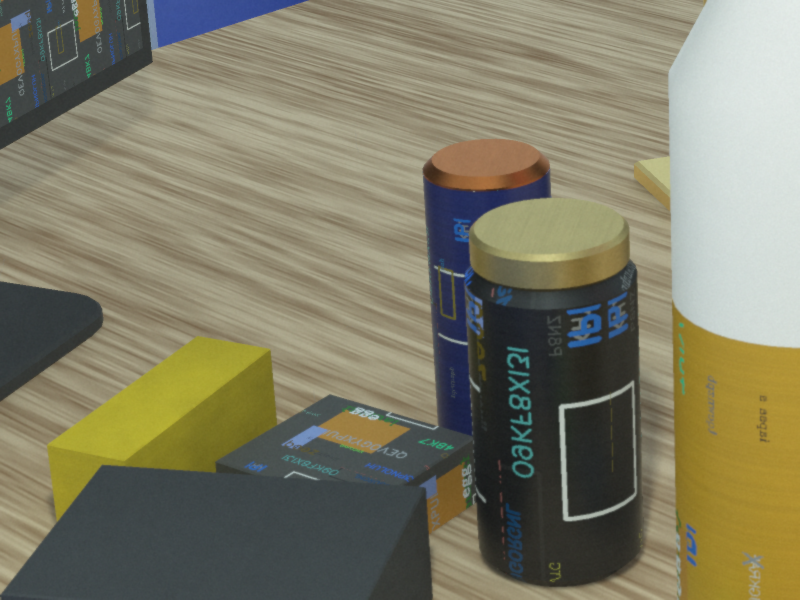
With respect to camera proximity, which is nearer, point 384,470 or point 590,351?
point 590,351

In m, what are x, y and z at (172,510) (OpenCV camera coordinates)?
(-0.086, 0.080, 0.934)

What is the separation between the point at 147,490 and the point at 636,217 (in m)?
0.440

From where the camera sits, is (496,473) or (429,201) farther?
(429,201)

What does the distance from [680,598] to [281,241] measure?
0.491 metres

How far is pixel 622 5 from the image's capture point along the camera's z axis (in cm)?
166.2

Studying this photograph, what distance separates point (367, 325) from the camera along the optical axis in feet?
3.949

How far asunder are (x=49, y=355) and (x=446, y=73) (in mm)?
456

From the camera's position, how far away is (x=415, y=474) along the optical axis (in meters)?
0.991

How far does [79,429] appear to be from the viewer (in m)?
1.008

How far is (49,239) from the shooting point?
133.3 centimetres

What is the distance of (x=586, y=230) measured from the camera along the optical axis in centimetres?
92.4

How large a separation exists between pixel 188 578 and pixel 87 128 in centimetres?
65.4

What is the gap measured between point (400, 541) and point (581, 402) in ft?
0.284

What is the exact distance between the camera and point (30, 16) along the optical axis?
1.265 m

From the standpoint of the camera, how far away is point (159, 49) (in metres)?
1.634

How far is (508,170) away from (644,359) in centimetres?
17.6

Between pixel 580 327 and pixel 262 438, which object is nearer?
pixel 580 327

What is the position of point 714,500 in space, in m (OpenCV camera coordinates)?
(0.105, 0.067, 0.826)

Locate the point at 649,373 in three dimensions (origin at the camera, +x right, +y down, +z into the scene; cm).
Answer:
(11.5, 3.4, 113.5)

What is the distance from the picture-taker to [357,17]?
5.491 ft

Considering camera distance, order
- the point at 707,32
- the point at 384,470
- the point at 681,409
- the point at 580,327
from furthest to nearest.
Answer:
the point at 384,470
the point at 580,327
the point at 681,409
the point at 707,32

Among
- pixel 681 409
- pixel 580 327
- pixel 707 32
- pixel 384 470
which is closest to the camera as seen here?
pixel 707 32
